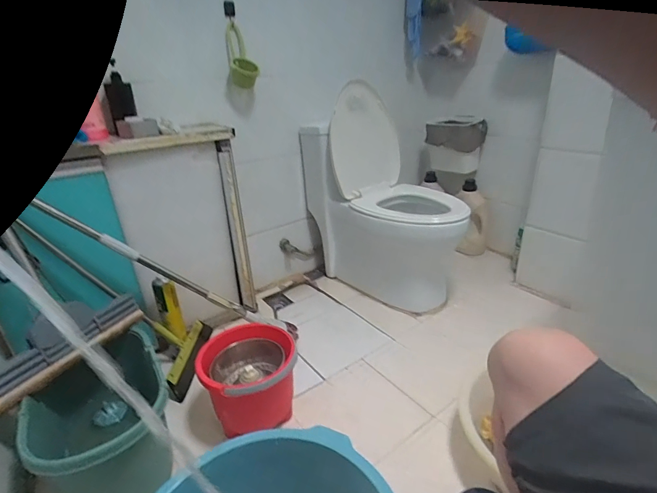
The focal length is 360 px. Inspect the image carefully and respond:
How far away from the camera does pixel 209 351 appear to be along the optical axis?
89.8cm

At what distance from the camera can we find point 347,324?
1.320 m

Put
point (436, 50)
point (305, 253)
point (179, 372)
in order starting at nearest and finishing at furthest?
point (179, 372) < point (436, 50) < point (305, 253)

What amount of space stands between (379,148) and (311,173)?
1.005 feet

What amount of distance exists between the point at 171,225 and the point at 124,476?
2.178 ft

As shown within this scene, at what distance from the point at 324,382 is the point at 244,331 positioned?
30.5cm

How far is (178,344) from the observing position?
44.08 inches

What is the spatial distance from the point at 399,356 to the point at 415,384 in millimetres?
115

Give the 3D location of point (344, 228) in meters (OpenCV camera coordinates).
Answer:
(0.062, -0.069, 1.355)

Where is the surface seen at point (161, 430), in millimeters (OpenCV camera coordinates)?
(-170, 187, 366)

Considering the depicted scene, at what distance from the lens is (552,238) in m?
1.161

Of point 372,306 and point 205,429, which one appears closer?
point 205,429

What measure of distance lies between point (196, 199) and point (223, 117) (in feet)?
1.132

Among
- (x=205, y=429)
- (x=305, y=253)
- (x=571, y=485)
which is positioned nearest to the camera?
(x=571, y=485)

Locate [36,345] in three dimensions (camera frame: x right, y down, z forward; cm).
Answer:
(-63.2, 21.4, 78.0)

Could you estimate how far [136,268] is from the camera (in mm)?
1029

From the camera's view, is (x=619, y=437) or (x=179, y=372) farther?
(x=179, y=372)

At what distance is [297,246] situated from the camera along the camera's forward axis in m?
1.524

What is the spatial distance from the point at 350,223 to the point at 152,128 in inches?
27.24

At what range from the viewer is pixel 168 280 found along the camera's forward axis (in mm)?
1066

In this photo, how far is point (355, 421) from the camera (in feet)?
3.182

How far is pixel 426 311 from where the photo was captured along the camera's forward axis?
1.362m

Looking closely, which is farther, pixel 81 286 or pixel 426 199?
pixel 426 199
